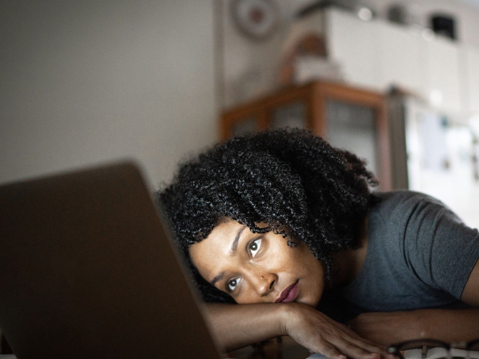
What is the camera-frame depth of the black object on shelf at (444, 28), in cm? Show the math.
Edges: (430, 26), (456, 26)
Actual span parallel to the image plane: about 17.5 cm
Span in pixels = 456 - 430 = 26 px
Focal length: about 580 px
Depth = focal length * actual span / span in pixels = 580 * 17.5 / 26 = 390.4 cm
